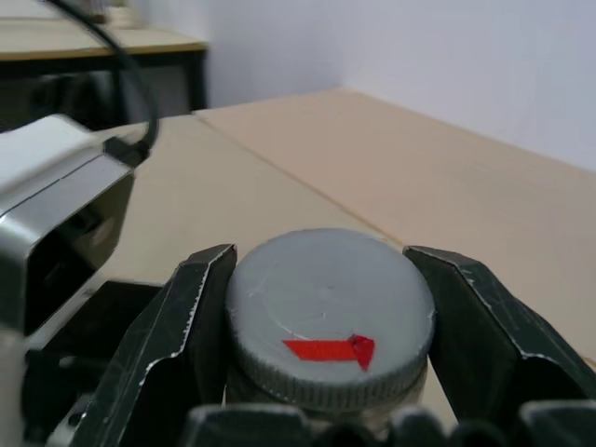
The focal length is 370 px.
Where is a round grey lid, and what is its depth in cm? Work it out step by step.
Position in the image: (326, 306)
Edges: (225, 303), (432, 338)
Size in the image = √((432 − 225)² + (338 − 303)²) = 210 px
True size ≈ 4.3 cm
Depth = focal length × true size / size in the image = 370 × 4.3 / 210 = 7.6 cm
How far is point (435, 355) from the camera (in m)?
0.081
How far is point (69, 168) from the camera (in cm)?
10.7
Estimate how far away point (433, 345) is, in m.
0.082
